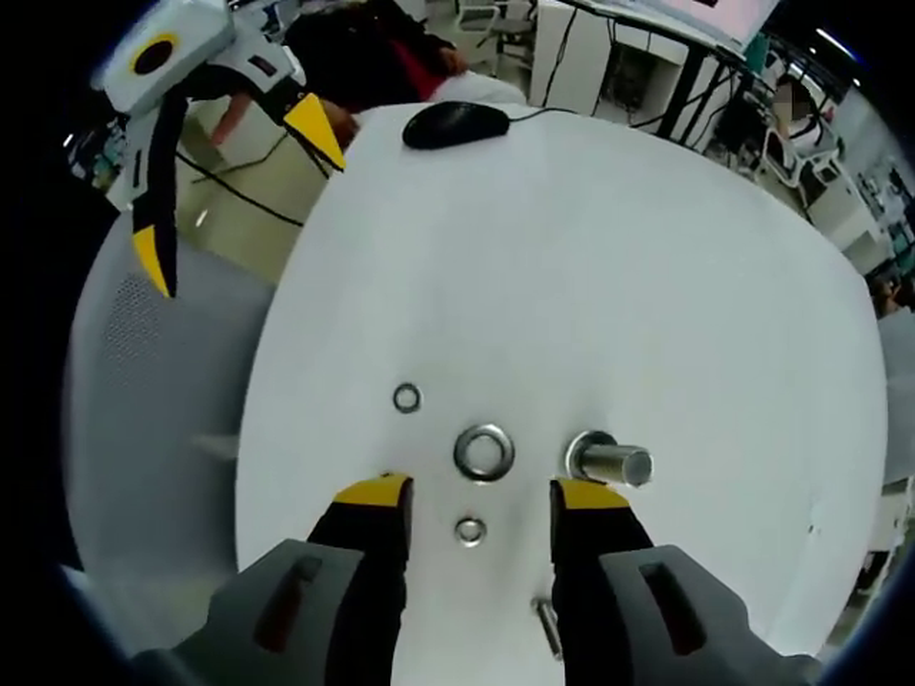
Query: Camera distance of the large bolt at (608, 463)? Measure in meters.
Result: 0.12 meters.
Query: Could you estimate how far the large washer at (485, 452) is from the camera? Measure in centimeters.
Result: 17 centimeters.
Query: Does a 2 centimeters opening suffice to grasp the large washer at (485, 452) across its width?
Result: No.
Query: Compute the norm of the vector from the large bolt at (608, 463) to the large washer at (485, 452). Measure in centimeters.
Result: 8 centimeters.
